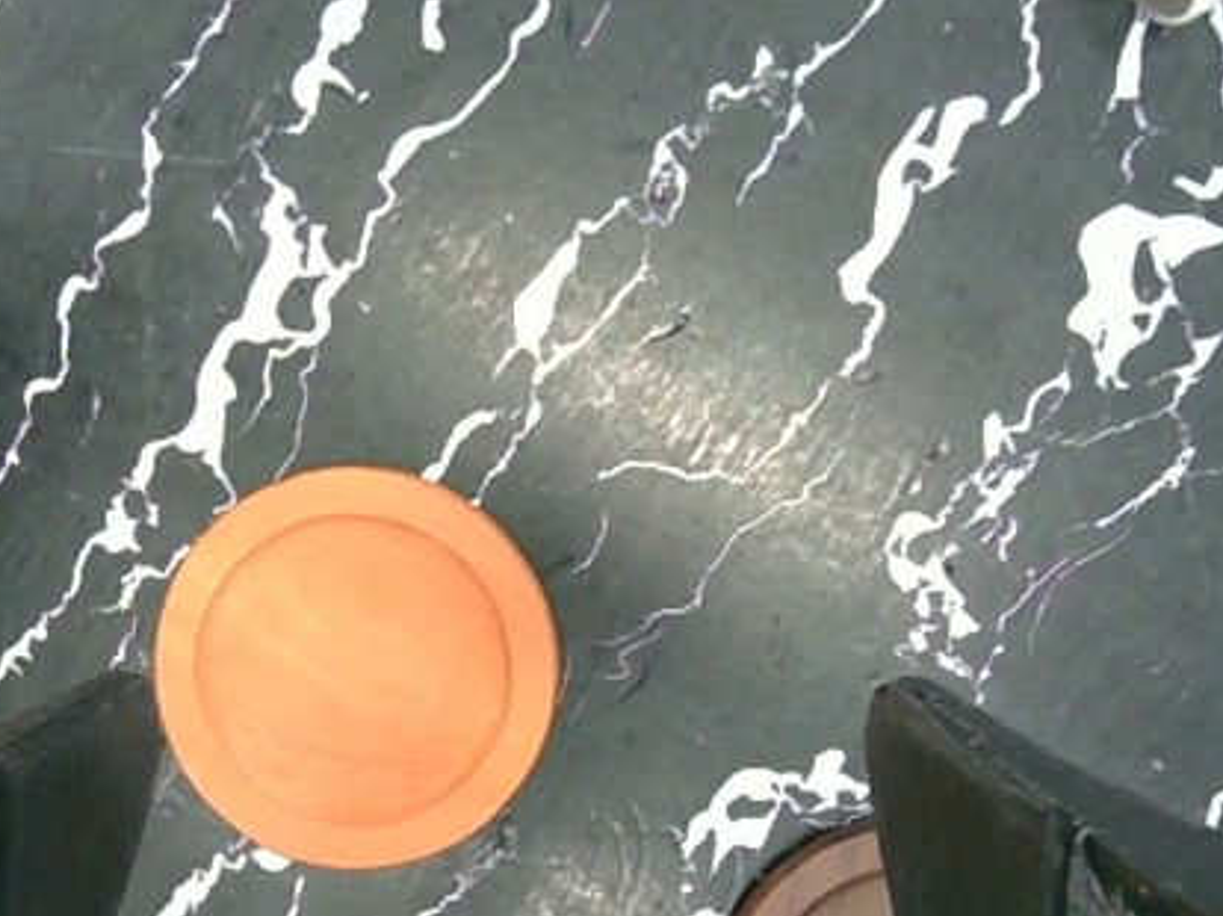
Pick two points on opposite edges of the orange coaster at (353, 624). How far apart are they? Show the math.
Physical size ≈ 8.8 cm
Edges: (267, 488), (446, 845)
Apparent size = √((446 − 267)² + (845 − 488)²) = 399 px
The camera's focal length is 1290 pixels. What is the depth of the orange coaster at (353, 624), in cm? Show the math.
Depth = focal length × physical size ÷ apparent size = 1290 × 8.8 ÷ 399 = 28.5 cm
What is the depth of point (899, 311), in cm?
28.6
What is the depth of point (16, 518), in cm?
28.9
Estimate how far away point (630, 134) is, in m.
0.283
